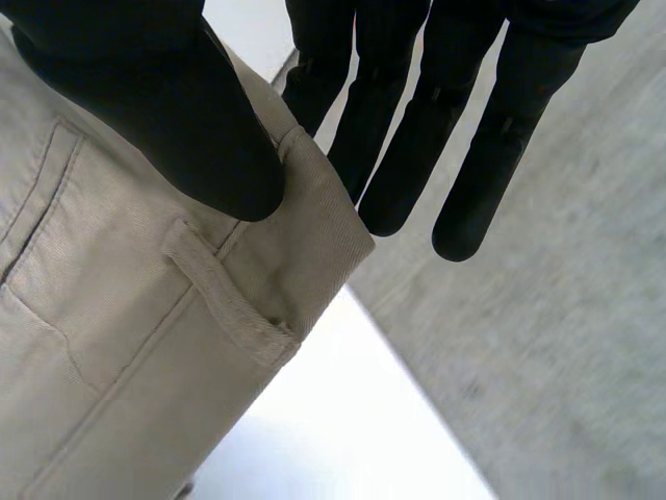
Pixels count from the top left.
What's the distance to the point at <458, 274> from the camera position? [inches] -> The depth is 26.9 in.
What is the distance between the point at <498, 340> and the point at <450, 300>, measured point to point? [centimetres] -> Straight line: 9.7 cm.
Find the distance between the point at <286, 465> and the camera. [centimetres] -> About 42.9 cm.
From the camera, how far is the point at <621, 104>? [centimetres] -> 56.8 cm from the camera.
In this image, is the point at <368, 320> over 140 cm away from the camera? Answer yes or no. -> no
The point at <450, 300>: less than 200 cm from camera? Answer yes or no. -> yes
